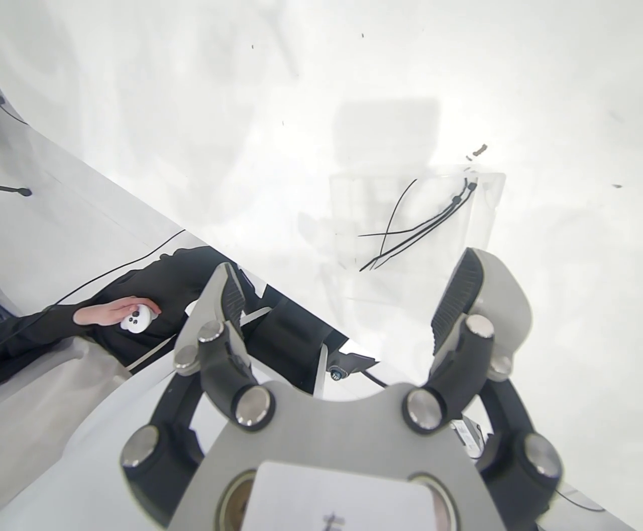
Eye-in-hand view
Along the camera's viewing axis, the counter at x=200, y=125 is 7.5 in out.
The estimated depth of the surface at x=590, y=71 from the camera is 4.4 in.
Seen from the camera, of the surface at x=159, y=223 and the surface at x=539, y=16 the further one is the surface at x=159, y=223.
